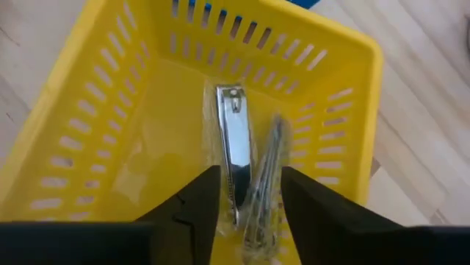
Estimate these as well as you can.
the yellow bin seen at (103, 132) target offset from fingertips ... Left by 6.7 centimeters, up by 2.0 centimeters, forward by 0.2 centimeters
